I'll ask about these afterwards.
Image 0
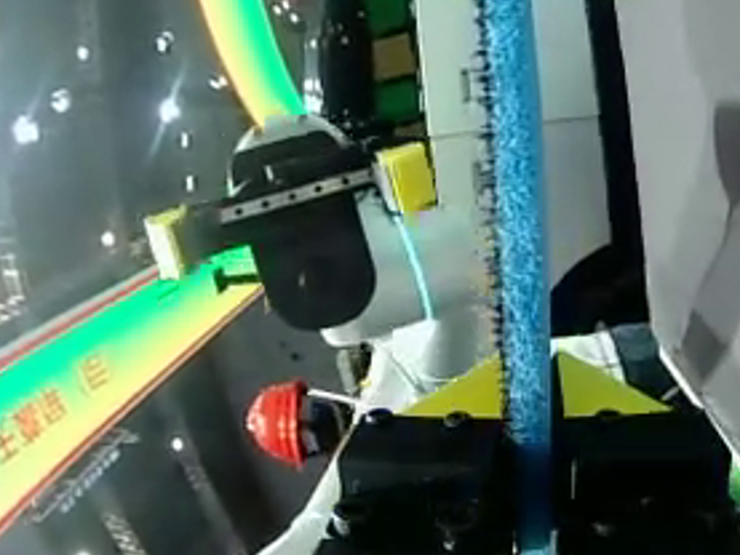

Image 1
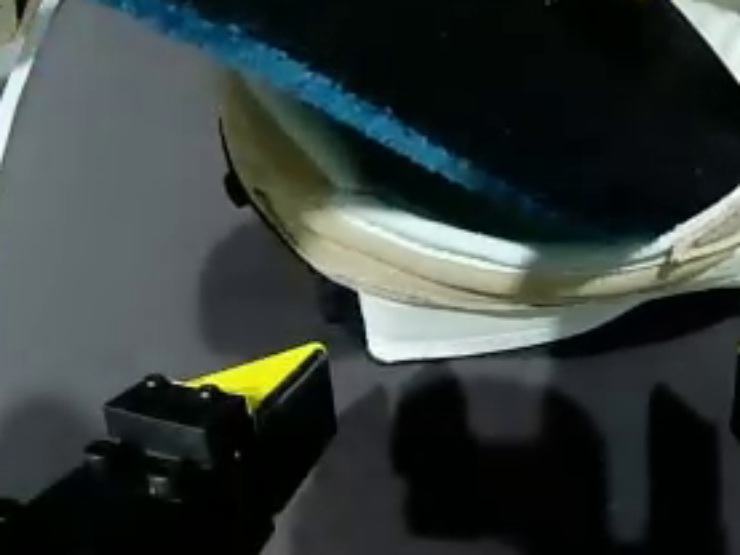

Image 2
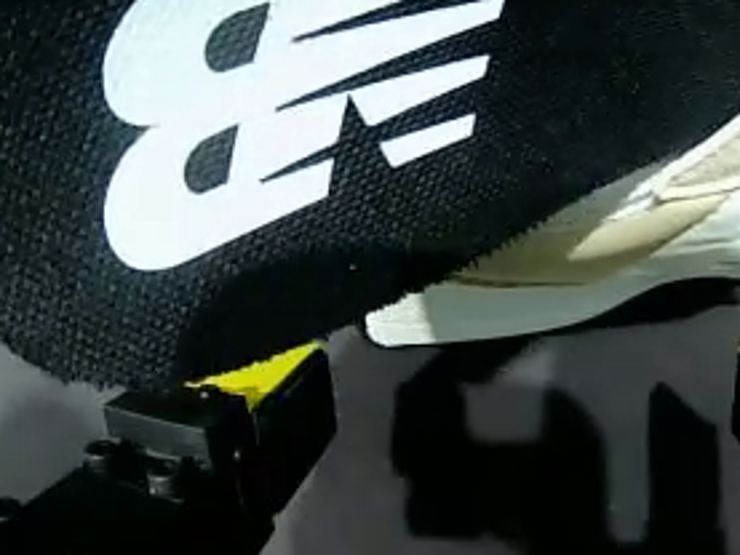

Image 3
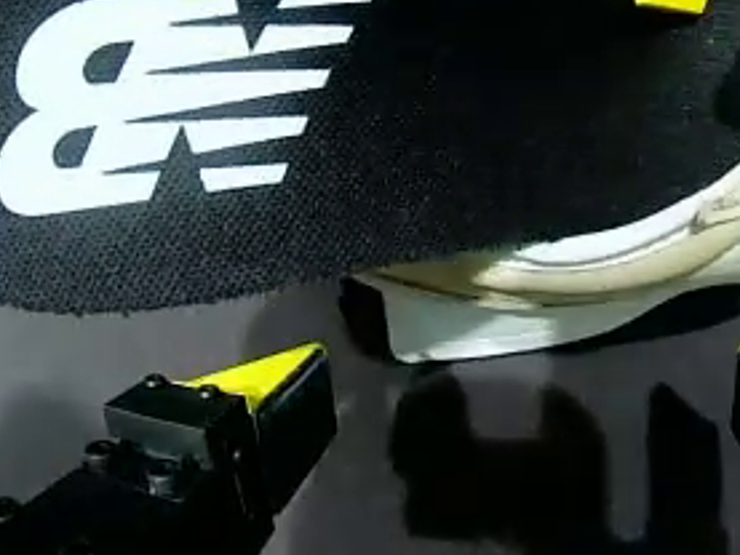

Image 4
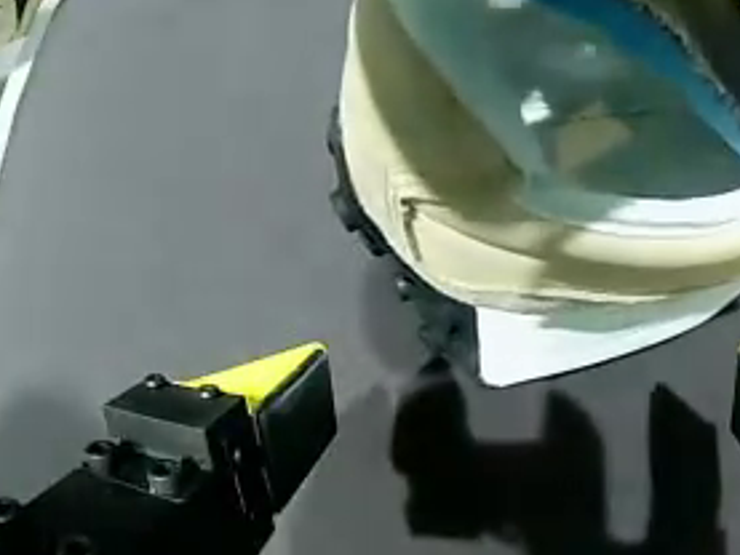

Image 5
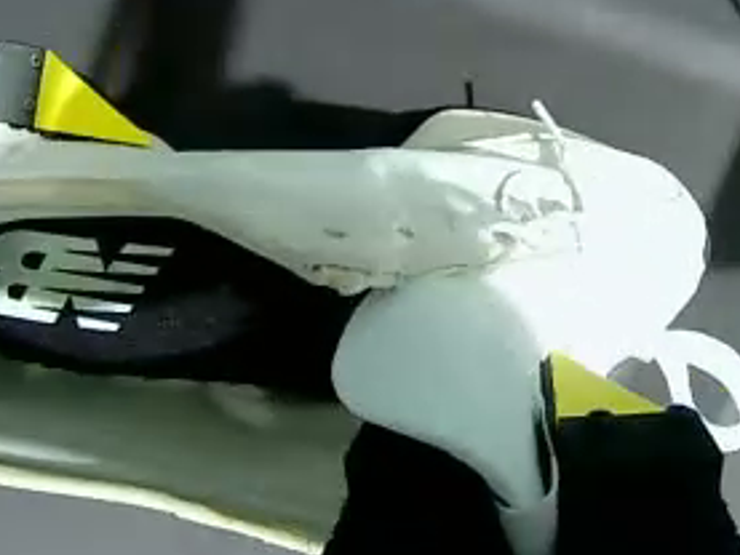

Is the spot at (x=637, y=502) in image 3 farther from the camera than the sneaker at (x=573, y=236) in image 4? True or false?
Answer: True
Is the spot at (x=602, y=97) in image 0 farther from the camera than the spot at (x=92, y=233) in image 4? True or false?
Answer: True
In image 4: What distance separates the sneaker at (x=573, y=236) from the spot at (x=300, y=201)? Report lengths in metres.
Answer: About 0.14 m
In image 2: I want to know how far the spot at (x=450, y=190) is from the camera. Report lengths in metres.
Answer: About 0.07 m
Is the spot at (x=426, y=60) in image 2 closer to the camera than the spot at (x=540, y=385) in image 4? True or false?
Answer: True
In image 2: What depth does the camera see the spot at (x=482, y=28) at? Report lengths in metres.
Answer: About 0.06 m
